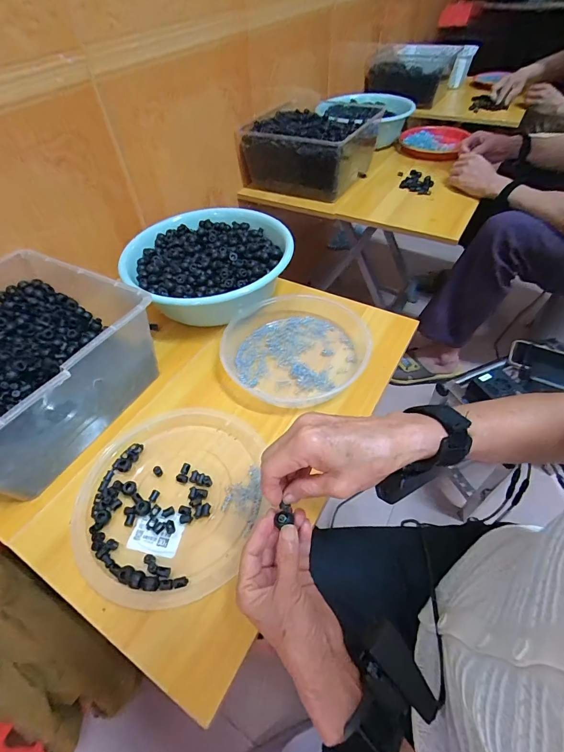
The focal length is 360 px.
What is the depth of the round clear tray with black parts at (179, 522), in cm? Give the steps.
Opposite edges: (168, 412), (168, 608)
Physical span ≈ 24.2 cm
Span in pixels = 608 - 412 = 196 px
Depth = focal length · physical span / span in pixels = 360 · 24.2 / 196 = 44.4 cm
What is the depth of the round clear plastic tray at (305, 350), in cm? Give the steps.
Opposite edges: (218, 350), (372, 350)
Physical span ≈ 24.5 cm
Span in pixels = 372 - 218 = 154 px
Depth = focal length · physical span / span in pixels = 360 · 24.5 / 154 = 57.3 cm
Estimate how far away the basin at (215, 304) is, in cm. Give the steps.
Opposite edges: (117, 262), (290, 262)
Physical span ≈ 32.4 cm
Span in pixels = 290 - 117 = 173 px
Depth = focal length · physical span / span in pixels = 360 · 32.4 / 173 = 67.4 cm
